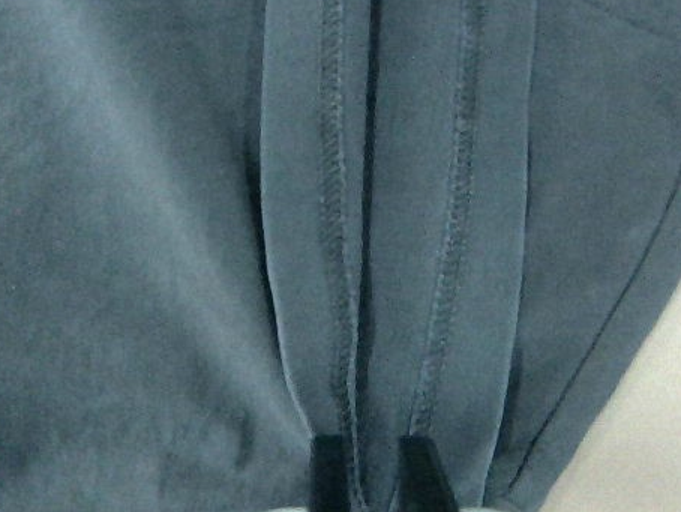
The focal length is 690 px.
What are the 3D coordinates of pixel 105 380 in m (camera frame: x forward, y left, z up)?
(0.224, 0.076, -0.040)

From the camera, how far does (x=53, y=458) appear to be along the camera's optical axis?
22.6 cm

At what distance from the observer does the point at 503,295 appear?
8.20 inches

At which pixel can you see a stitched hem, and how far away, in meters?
(407,243), 0.207 meters

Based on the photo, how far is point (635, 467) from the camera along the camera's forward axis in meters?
0.214

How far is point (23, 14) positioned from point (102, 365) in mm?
116

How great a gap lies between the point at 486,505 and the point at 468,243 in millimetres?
79

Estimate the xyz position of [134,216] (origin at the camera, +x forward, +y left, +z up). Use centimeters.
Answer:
(21.9, 6.6, 1.2)

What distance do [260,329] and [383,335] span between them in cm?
3.8

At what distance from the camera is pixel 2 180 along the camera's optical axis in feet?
0.721

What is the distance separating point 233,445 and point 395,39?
135 mm

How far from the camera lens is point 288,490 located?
214 millimetres

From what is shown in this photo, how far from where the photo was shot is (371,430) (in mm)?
202

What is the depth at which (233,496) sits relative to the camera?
0.219 m

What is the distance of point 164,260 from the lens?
21.8 centimetres
